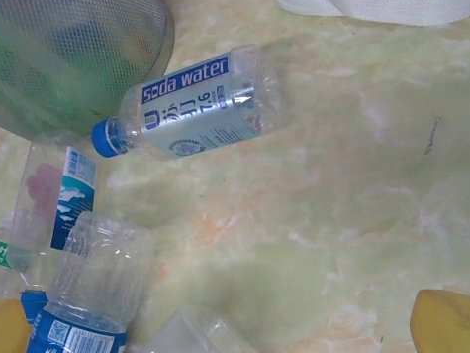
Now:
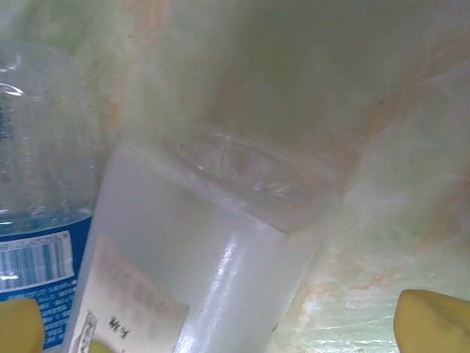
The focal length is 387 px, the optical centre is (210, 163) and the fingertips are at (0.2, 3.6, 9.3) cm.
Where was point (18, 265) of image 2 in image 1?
[83, 347]
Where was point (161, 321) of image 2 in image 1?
out of view
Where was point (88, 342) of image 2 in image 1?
out of view
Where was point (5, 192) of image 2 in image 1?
[93, 301]
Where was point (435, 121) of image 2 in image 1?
out of view
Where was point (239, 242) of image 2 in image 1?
out of view
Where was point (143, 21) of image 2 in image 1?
[201, 236]
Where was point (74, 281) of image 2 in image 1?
out of view
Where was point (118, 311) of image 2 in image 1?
out of view
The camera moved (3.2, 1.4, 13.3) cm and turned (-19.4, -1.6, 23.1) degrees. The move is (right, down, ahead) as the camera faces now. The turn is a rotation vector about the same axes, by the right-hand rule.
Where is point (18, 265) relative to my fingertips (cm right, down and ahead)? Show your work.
Same point in image 1: (83, 347)
Lens distortion: small
Without the rotation = (83, 347) rotated by (19.4, 1.6, -23.1) degrees = (156, 234)
Shift in x = 156 - 18 = 138 px
Pixels from centre = 156 - 210 = -54 px
Depth = (focal length * move right - pixels from centre * move ahead) / shift = (387 * 3.2 - (-54) * 13.3) / 138 = (1238.4 - (-718.2)) / 138 = 1956.6 / 138 = 14.2 cm
Right of the camera = (x - centre x) * depth / focal length = (18 - 210) * 14.2 / 387 = -7.0 cm
Down from the camera = (y - centre y) * depth / focal length = (265 - 163) * 14.2 / 387 = 3.7 cm
Offset = (right, down, depth) - fingertips = (-7.0, 3.7, 14.2) - (0.2, 3.6, 9.3) = (-7.2, 0.1, 4.9) cm
If I closed now, would that point be between the fingertips? no
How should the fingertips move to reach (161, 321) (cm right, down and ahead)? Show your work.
Same point in image 1: out of view, so can't triangulate
Depth by eye ~ 9.4 cm
Right of the camera = (x - centre x) * depth / focal length = (161 - 210) * 9.4 / 387 = -1.2 cm
Down from the camera = (y - centre y) * depth / focal length = (321 - 163) * 9.4 / 387 = 3.8 cm
Offset = (right, down, depth) - fingertips = (-1.2, 3.8, 9.4) - (0.2, 3.6, 9.3) = (-1.4, 0.2, 0.1) cm
If I closed now, would that point be between the fingertips? yes
